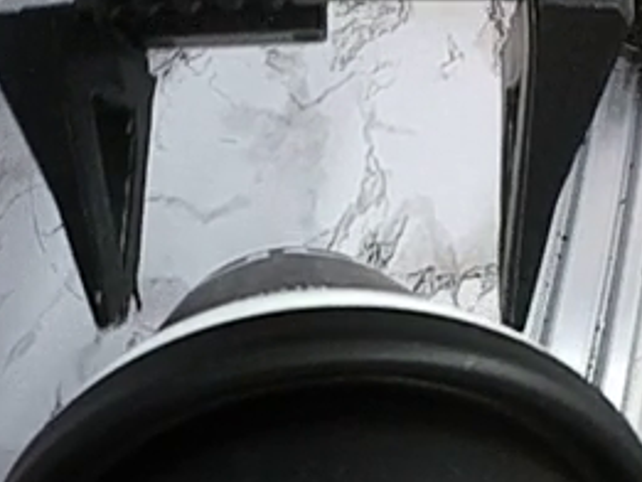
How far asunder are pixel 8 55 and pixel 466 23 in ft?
1.090

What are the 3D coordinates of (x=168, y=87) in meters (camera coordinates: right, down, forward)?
(-0.075, -0.076, 0.402)

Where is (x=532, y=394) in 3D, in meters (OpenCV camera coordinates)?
(0.022, 0.016, 0.082)

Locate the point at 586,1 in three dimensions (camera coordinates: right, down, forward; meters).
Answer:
(0.052, -0.047, 0.154)

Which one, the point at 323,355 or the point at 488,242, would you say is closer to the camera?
the point at 323,355

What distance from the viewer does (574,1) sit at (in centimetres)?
15.4

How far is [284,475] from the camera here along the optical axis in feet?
0.239

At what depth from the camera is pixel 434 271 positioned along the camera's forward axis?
1.210 ft

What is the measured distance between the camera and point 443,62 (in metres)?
0.436

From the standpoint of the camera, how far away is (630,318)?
375mm

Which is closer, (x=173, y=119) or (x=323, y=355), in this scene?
(x=323, y=355)

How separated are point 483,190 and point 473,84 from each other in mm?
69

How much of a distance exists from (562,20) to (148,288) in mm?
233

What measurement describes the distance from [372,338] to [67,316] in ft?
0.904

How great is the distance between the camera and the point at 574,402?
83 millimetres

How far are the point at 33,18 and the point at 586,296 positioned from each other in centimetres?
29.2

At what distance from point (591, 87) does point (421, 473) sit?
11.2 centimetres

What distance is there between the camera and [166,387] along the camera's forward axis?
8.0 cm

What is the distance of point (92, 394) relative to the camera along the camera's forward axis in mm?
83

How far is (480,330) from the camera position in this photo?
8.5cm
